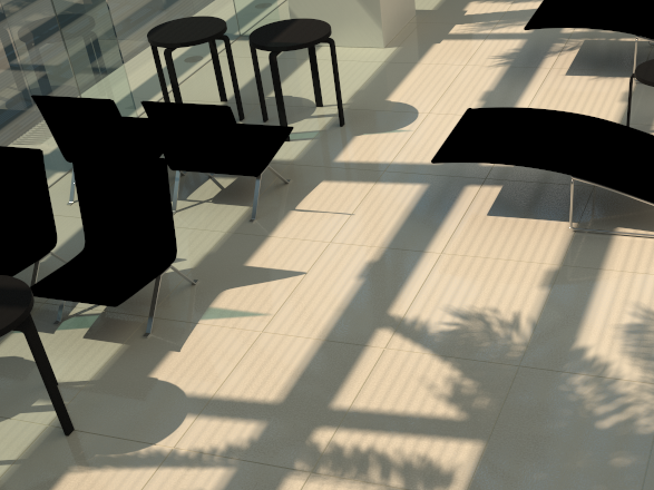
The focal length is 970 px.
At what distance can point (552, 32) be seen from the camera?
1019 cm

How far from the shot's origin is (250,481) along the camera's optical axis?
492 centimetres

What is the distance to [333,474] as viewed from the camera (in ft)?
16.0

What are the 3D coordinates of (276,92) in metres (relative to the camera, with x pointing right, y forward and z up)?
(-0.40, 8.45, 1.20)

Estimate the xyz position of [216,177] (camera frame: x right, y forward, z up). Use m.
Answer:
(-0.88, 8.19, 0.51)

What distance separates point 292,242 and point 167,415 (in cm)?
198

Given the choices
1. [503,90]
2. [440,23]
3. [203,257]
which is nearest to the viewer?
[203,257]

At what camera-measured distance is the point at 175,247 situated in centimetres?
651

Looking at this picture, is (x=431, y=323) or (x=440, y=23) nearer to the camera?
(x=431, y=323)

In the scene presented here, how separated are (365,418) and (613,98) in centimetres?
458

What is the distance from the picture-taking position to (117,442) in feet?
17.5

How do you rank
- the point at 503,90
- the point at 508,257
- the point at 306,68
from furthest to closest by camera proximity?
the point at 306,68 → the point at 503,90 → the point at 508,257

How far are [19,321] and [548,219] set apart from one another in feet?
12.0

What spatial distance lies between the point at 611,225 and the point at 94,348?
354 centimetres

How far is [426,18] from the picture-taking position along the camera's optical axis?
11.0m

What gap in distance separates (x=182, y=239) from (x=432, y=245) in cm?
185

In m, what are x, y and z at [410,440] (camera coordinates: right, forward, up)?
(0.44, 5.04, -1.02)

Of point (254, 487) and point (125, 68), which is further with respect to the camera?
point (125, 68)

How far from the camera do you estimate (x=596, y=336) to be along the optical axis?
18.5ft

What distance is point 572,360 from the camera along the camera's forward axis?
5.47 metres

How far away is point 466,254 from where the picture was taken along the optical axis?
21.8 feet

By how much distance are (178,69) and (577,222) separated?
4782 millimetres

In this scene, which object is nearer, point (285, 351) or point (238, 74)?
point (285, 351)
